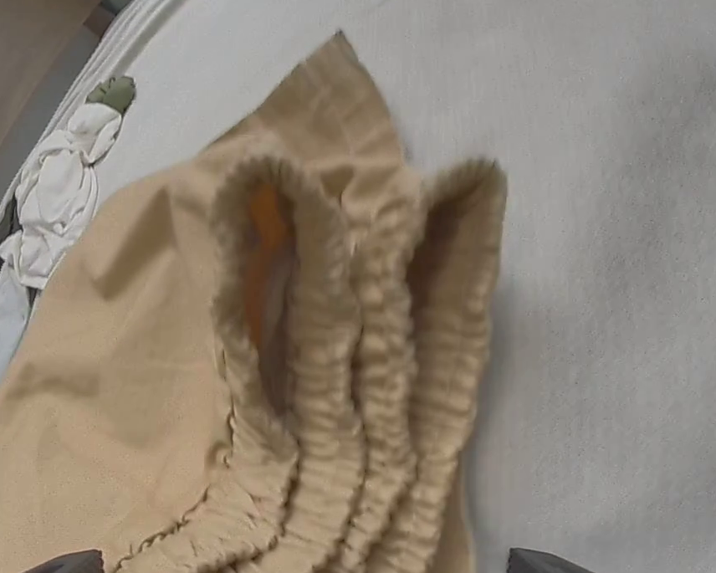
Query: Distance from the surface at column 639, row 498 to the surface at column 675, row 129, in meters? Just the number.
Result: 0.089
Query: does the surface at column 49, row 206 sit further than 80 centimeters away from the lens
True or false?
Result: false
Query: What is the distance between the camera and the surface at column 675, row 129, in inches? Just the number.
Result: 3.9
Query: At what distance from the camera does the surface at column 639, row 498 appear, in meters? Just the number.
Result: 0.072
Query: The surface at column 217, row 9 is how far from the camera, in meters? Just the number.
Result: 0.405
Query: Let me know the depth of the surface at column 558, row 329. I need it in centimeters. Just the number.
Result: 9.7
